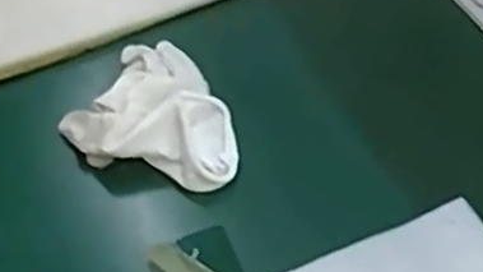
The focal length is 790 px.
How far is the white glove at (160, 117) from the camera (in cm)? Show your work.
Opposite edges: (113, 83), (228, 184)
Actual size: about 10.5 cm
Size in pixels = sqrt((228 - 113)^2 + (184 - 83)^2) = 153 px
Depth = focal length * actual size / size in pixels = 790 * 10.5 / 153 = 54.2 cm
